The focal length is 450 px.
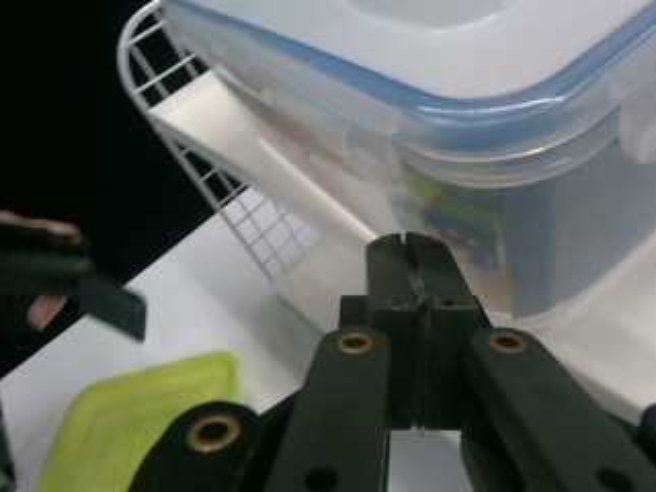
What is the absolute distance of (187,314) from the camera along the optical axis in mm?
459

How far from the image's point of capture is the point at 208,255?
510 millimetres

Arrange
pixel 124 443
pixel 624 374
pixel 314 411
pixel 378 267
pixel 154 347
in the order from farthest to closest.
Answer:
pixel 154 347 > pixel 124 443 > pixel 624 374 > pixel 378 267 > pixel 314 411

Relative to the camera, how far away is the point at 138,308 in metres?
0.23

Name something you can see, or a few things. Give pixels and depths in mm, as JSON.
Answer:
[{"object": "blue-rimmed lid", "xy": [507, 113], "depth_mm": 72}]

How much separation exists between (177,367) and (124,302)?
14.2 centimetres

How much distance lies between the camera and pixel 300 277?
416 mm

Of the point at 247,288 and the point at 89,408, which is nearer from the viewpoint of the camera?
the point at 89,408

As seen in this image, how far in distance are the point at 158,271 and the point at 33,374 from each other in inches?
6.23

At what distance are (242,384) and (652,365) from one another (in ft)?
0.98

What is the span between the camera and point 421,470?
279 millimetres

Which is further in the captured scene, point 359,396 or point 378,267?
point 378,267

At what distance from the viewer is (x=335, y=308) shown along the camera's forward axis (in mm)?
373

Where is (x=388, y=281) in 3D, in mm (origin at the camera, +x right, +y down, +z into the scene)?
(13, 7, 92)

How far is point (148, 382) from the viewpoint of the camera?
35.6 centimetres

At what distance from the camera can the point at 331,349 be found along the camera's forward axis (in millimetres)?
71

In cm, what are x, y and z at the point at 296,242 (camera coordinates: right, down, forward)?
(-3.1, -0.3, 46.1)

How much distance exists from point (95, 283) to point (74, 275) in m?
0.01
